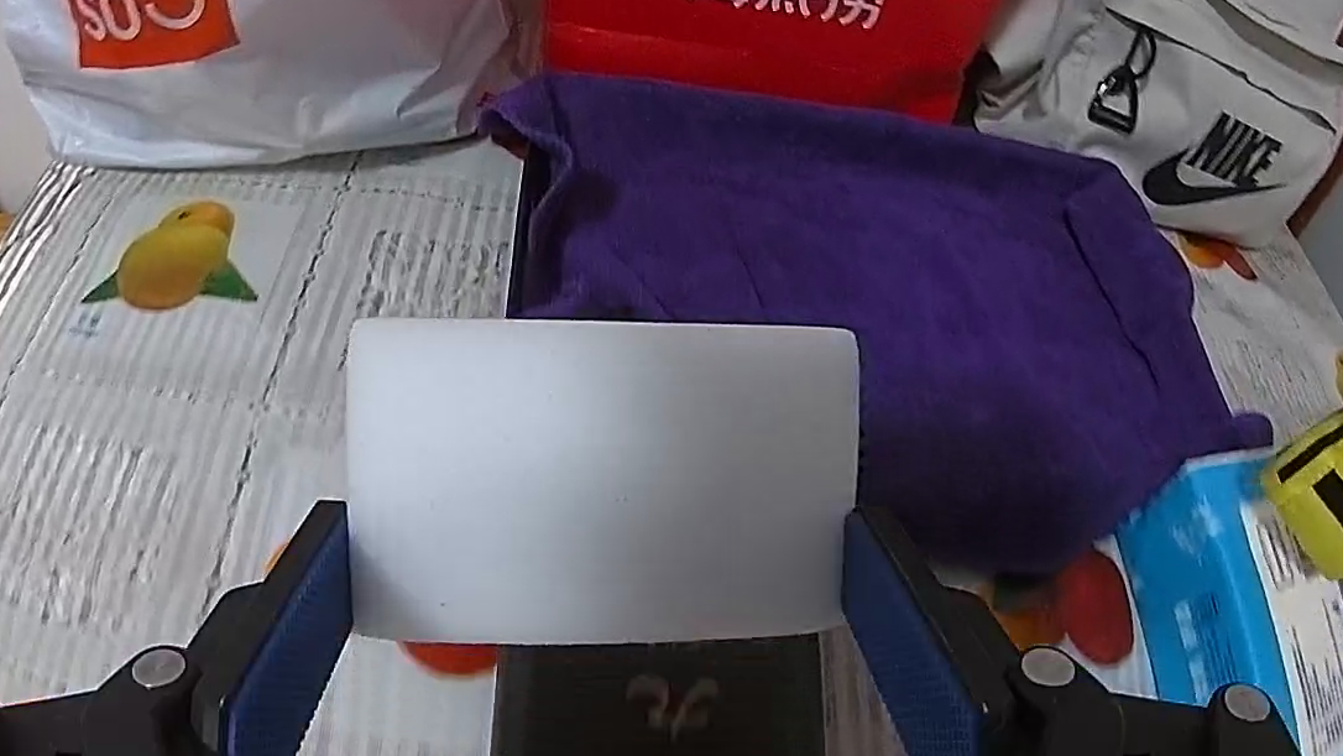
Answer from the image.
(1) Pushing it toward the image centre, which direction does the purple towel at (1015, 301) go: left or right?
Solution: left
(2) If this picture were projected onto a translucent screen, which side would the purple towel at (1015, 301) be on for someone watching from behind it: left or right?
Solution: left
